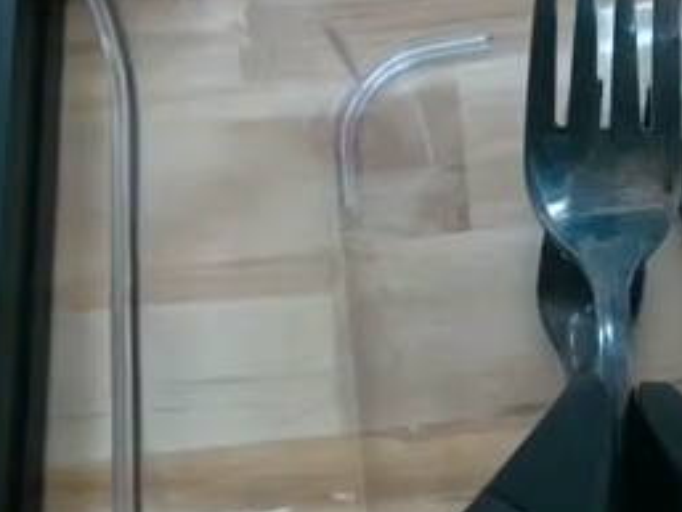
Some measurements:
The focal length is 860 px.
Distance of the point at 409,72 from camera < 12 centimeters? (yes/no) Answer: no
Do you think the point at 218,1 or the point at 518,192 is closer to the camera? Answer: the point at 518,192
Determine whether the point at 452,1 is located at a distance greater than 40 centimeters from the camera. (yes/no) Answer: no
how far between the point at 518,192 and the point at 351,43 Answer: ~5.9 centimeters
What's the distance to the point at 351,43 from the camera position? Answer: ~22.4 centimeters
How far does the point at 423,96 lie from the point of view of this shot? Answer: ~21.4 centimeters
Looking at this photo, what's the depth of the point at 25,27? Answer: ~23.0 centimeters
Estimate, in the real 3D scene, the distance from the point at 25,27 to the point at 452,1. Answer: ~10.3 centimeters
